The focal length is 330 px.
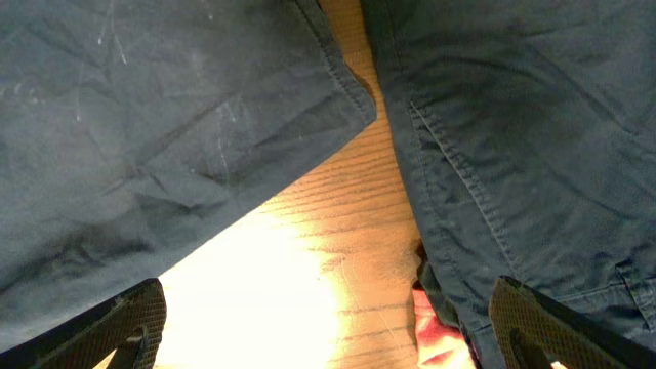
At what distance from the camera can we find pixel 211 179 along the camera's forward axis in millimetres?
230

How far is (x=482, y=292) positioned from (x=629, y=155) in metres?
0.140

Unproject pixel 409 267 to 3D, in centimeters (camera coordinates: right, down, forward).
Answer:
(6.6, 6.5, 25.8)

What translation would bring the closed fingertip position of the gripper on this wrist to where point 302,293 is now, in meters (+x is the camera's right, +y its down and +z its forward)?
(-0.017, 0.049, 0.157)

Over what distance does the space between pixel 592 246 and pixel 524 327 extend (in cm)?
20.4

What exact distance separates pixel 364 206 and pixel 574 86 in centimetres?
16.5

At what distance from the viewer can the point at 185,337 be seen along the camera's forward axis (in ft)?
0.809

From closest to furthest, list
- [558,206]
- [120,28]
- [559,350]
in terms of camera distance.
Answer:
[559,350] → [120,28] → [558,206]

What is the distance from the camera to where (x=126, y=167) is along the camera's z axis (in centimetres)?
22.2

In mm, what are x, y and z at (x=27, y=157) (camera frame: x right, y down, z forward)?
(-193, -17, 214)

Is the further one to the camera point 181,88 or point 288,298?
point 288,298

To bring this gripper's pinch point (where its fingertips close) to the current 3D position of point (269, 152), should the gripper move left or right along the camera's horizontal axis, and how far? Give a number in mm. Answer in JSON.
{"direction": "left", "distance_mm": 39}

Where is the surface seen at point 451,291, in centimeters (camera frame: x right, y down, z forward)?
(8.9, 7.6, 23.2)

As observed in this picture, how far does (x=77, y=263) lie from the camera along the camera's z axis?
229mm

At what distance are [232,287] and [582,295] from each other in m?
0.245

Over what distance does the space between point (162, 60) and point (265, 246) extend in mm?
142

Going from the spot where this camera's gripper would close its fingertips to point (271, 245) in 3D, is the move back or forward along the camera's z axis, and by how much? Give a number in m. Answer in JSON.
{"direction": "forward", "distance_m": 0.148}

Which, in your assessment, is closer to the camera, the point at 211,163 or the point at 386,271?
the point at 211,163

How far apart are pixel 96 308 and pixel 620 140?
0.305m

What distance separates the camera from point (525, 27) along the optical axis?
0.217m

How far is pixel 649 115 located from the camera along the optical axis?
0.742 ft

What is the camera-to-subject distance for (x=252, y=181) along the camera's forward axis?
0.764 ft

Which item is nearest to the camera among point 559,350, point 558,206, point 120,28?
point 559,350

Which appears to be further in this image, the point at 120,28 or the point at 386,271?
the point at 386,271

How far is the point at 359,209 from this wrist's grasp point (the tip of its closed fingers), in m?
0.153

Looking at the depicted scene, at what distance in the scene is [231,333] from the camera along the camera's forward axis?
0.251 metres

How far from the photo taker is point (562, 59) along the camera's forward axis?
221 millimetres
